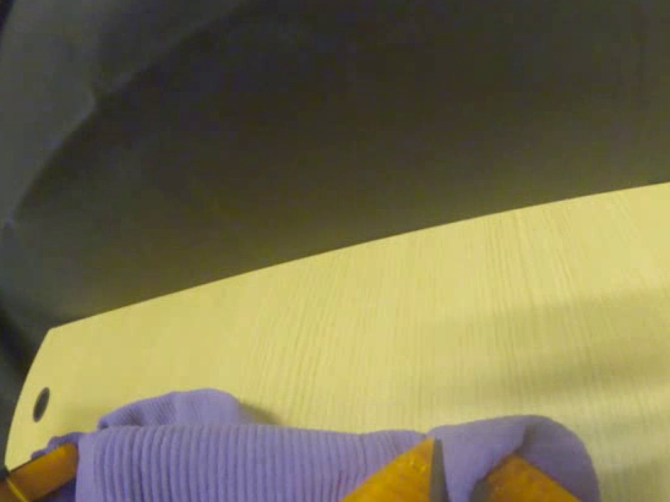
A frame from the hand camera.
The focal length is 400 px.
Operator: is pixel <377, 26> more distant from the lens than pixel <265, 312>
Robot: Nope.
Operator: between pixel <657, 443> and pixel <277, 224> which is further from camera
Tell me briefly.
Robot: Pixel <277, 224> sits farther back.
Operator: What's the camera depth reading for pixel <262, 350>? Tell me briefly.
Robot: Estimated at 25.6 centimetres.
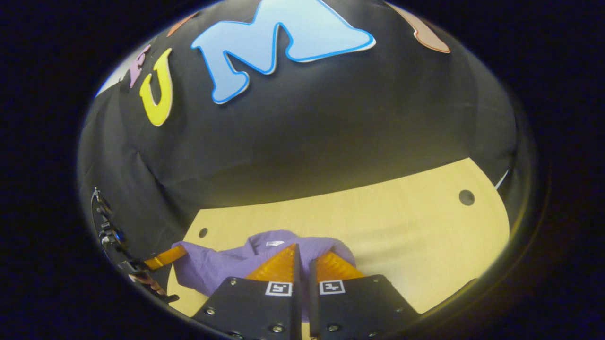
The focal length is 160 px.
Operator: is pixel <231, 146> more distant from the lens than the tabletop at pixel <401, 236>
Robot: Yep.
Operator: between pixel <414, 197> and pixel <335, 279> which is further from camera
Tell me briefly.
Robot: Pixel <414, 197> sits farther back.
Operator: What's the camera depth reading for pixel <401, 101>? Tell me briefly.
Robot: Estimated at 24.0 centimetres.
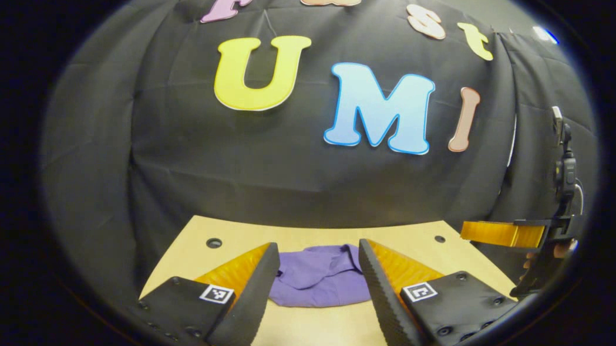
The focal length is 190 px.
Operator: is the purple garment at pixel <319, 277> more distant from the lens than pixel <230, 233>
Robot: Nope.
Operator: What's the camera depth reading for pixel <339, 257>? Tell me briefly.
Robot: Estimated at 55.0 centimetres.
